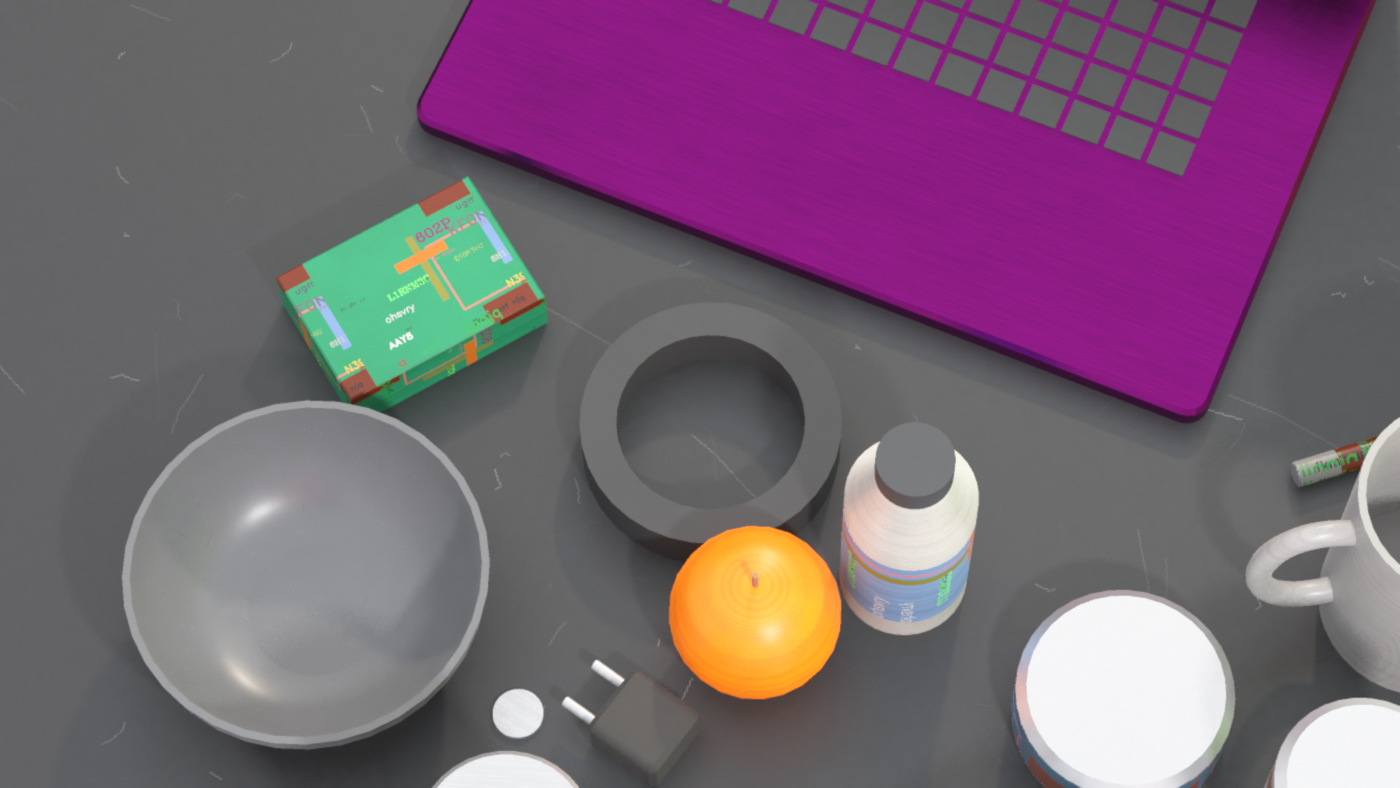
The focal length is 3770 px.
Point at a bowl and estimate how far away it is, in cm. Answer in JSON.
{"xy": [306, 574], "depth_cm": 151.3}
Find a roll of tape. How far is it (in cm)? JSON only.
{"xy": [696, 342], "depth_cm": 153.7}
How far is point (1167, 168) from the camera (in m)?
1.572
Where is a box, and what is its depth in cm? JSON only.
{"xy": [413, 299], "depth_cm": 153.6}
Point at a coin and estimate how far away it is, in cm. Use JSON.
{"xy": [518, 713], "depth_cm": 149.1}
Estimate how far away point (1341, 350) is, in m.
1.552
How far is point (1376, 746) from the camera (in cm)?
135.6
